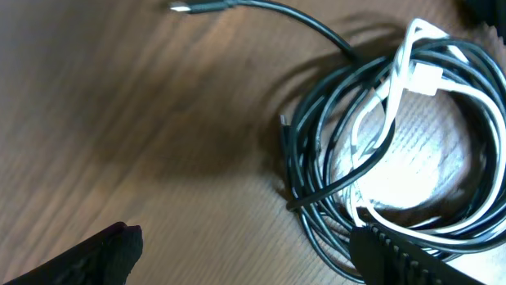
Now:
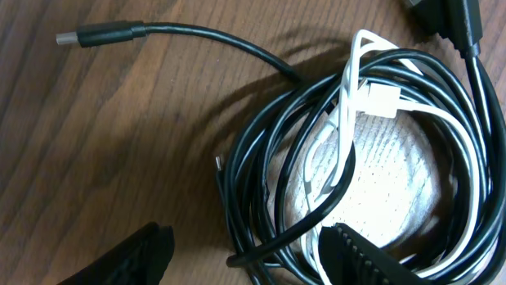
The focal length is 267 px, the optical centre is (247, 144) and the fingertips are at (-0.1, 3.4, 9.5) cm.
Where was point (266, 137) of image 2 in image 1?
[324, 102]
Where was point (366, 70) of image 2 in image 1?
[417, 54]
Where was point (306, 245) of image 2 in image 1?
[346, 194]
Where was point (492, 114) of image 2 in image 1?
out of view
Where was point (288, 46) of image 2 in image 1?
[350, 27]
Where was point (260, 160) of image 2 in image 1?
[317, 120]
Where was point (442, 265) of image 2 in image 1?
[464, 224]
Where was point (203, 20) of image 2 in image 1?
out of view
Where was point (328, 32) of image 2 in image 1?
[386, 17]
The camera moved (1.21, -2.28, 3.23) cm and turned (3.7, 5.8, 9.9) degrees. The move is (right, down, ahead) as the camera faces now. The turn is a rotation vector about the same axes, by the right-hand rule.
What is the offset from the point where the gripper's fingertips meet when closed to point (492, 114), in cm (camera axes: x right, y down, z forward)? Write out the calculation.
Same point in image 1: out of view, so can't triangulate
Depth ≈ 12.7 cm
Right of the camera ≈ 11.8 cm
Down from the camera ≈ -1.5 cm
From the fingertips = (right, down, depth) - fingertips = (11.8, -1.5, 12.7) - (-0.1, 3.4, 9.5) = (11.9, -4.9, 3.2) cm
Is that point where the fingertips would close? no
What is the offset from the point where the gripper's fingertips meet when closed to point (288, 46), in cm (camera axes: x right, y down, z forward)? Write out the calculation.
Same point in image 1: (350, 27)
Lens distortion: small
Corrected for the turn = (350, 27) rotated by (-3.7, -5.8, -9.9) degrees = (299, 37)
Parallax in x = 299 - 288 = 11 px
Pixels from centre = 299 - 247 = 52 px
Depth = (focal length * move right - pixels from centre * move ahead) / parallax = (267 * 1.21 - 52 * 3.23) / 11 = (323.07 - 167.96) / 11 = 155.11 / 11 = 14.1 cm
Right of the camera = (x - centre x) * depth / focal length = (288 - 247) * 14.1 / 267 = 2.2 cm
Down from the camera = (y - centre y) * depth / focal length = (46 - 144) * 14.1 / 267 = -5.2 cm
From the fingertips = (right, down, depth) - fingertips = (2.2, -5.2, 14.1) - (-0.1, 3.4, 9.5) = (2.3, -8.6, 4.6) cm
Is that point where the fingertips would close? no
